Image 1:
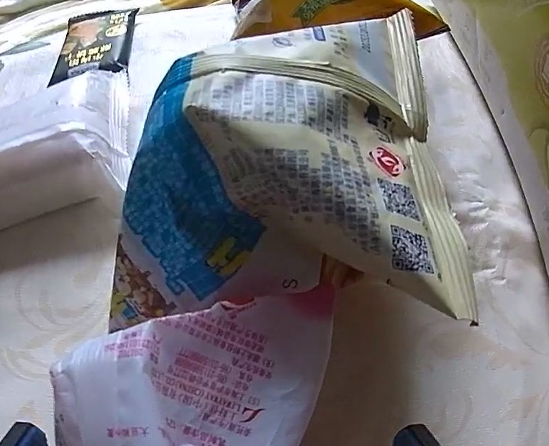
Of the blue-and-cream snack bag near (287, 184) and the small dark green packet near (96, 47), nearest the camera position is the blue-and-cream snack bag.
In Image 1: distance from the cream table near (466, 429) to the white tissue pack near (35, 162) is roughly 19.2 centimeters
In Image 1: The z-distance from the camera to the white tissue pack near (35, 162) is 16.3 centimeters.
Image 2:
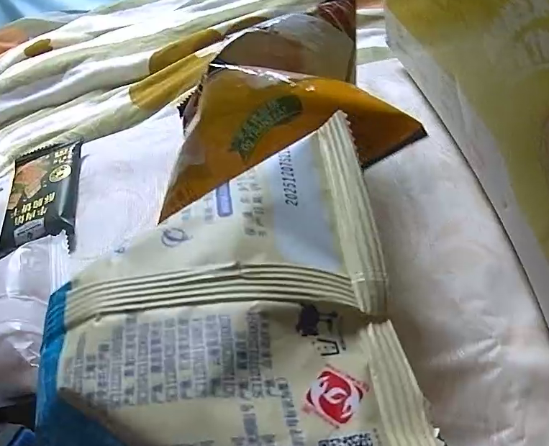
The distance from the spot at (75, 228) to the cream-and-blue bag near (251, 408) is 17.9 centimeters.
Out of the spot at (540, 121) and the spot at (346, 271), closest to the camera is the spot at (346, 271).
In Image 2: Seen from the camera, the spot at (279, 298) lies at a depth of 8.2 centimeters.
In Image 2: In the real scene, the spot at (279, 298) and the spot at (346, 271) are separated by 1.7 centimeters, point to point.
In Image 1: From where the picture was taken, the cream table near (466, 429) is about 12.6 centimeters away.
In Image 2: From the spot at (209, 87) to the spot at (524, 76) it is 10.5 centimeters.
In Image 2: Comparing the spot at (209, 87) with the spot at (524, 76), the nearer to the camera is the spot at (524, 76).
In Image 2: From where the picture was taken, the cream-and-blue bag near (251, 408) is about 7.0 centimeters away.
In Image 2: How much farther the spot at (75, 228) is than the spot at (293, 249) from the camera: 12.4 centimeters.
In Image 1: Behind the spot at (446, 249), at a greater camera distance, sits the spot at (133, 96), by 13.0 centimeters.
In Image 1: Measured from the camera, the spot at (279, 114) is 10.2 centimeters away.
